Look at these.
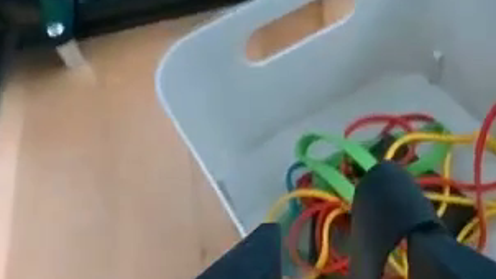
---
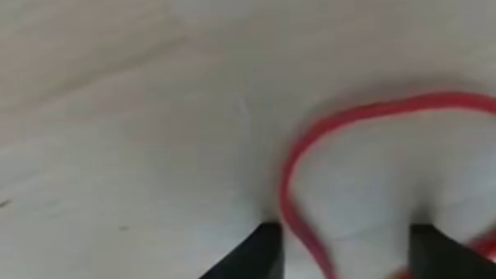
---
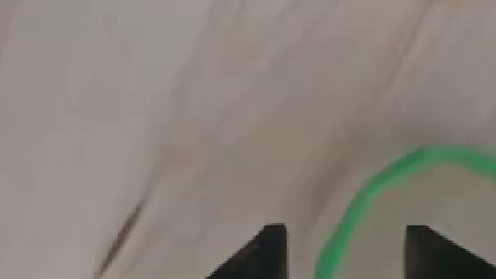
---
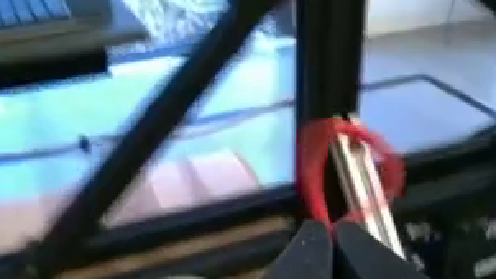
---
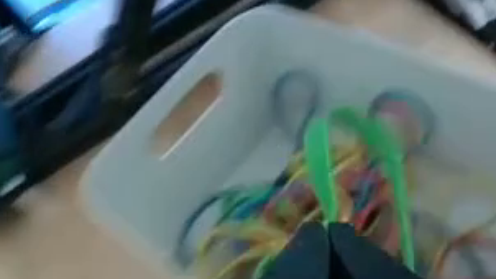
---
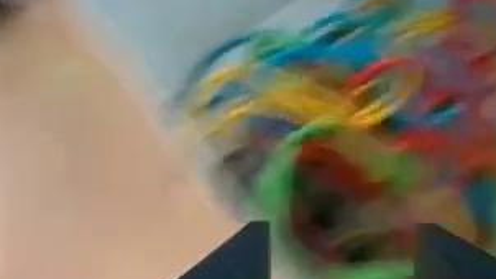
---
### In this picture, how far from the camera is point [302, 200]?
It's roughly 17.5 cm from the lens.

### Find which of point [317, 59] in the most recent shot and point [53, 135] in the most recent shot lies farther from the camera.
Point [53, 135] in the most recent shot is deeper.

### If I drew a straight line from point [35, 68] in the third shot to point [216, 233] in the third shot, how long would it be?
That's roughly 6.2 cm.

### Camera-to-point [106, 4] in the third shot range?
13.3 cm from the camera.

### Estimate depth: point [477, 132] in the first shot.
It's about 24.3 cm away.

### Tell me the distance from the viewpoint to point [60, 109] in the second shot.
Roughly 9.4 cm.

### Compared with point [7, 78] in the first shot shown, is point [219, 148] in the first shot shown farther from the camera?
No

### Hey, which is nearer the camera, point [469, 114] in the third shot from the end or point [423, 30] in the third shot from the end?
Pretty sure it's point [469, 114] in the third shot from the end.

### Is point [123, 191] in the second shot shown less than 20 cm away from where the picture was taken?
Yes

